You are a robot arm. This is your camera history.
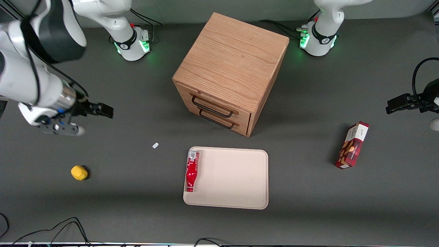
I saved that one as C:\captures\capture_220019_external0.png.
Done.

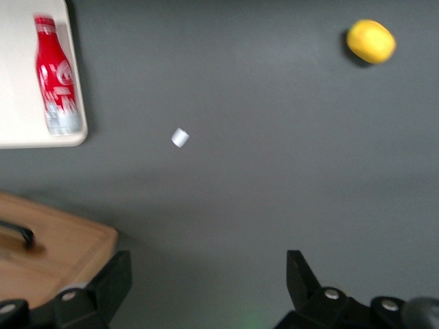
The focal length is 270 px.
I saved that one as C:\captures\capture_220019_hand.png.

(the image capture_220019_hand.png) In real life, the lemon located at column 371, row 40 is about 88 mm long.
